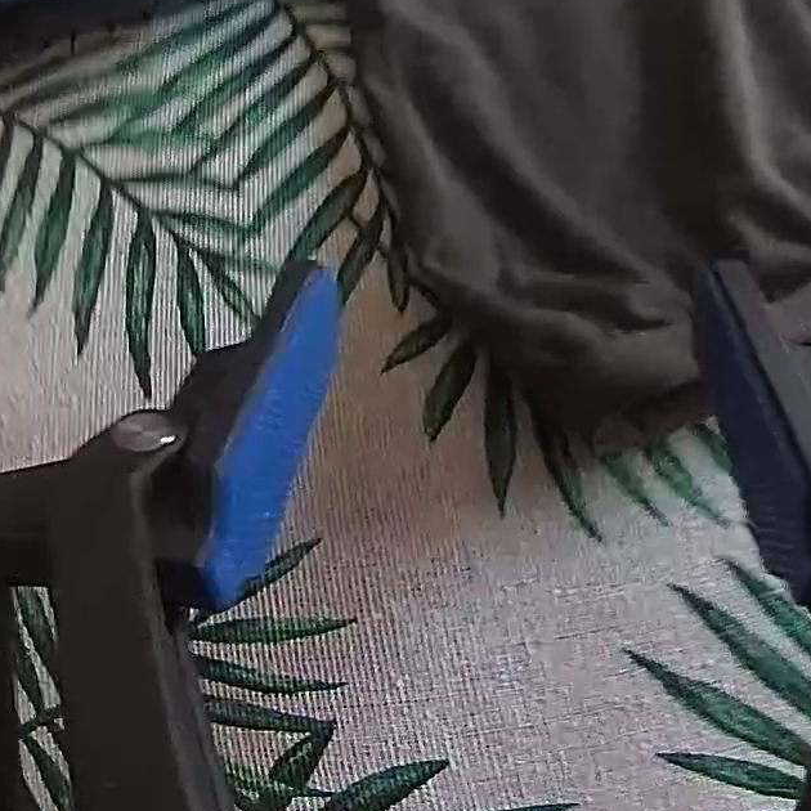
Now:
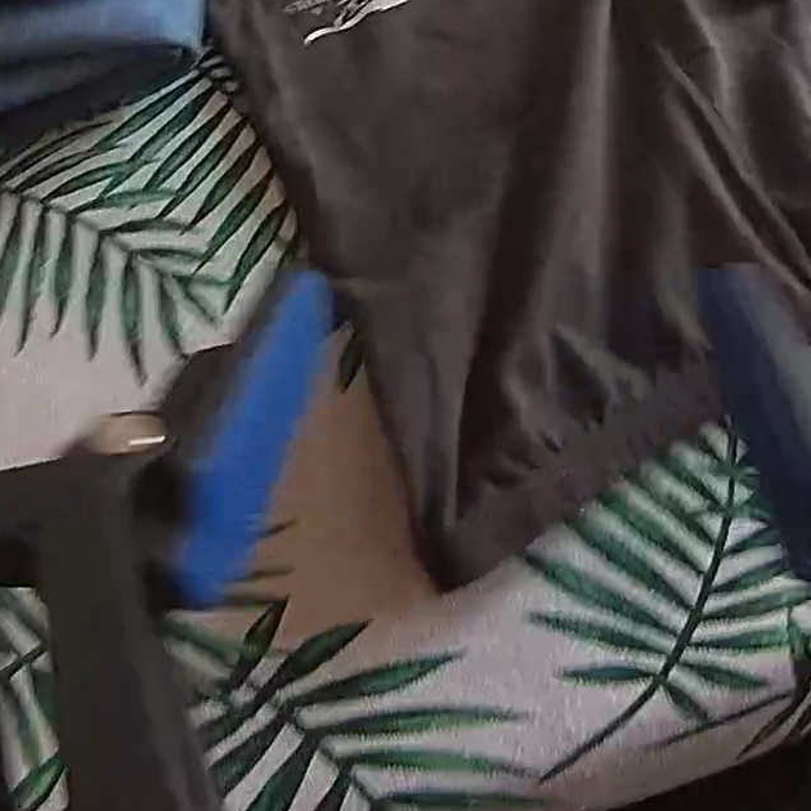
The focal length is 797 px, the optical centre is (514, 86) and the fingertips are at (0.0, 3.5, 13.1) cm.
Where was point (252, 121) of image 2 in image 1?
[325, 52]
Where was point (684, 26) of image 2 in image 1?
out of view
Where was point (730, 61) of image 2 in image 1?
out of view
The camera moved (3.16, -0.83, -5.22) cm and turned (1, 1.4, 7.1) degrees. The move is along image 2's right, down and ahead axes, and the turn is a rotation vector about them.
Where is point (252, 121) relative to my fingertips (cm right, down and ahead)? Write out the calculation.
In image 1: (325, 52)
Lens distortion: too large to triangulate
Depth ≈ 24.0 cm
Right of the camera ≈ -8.2 cm
Down from the camera ≈ 1.1 cm
Offset = (right, down, depth) − fingertips = (-8.2, 1.1, 24.0) − (0.0, 3.5, 13.1) = (-8.2, -2.4, 10.9) cm
Between the fingers? no
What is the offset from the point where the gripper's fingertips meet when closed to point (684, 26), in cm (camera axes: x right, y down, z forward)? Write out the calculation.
In image 1: out of view, so can't triangulate
Depth ≈ 26.7 cm
Right of the camera = (x − centre x) × depth / focal length = (684 − 514) × 26.7 / 797 = 5.7 cm
Down from the camera = (y − centre y) × depth / focal length = (26 − 86) × 26.7 / 797 = -2.0 cm
Offset = (right, down, depth) − fingertips = (5.7, -2.0, 26.7) − (0.0, 3.5, 13.1) = (5.7, -5.5, 13.6) cm
Between the fingers? no
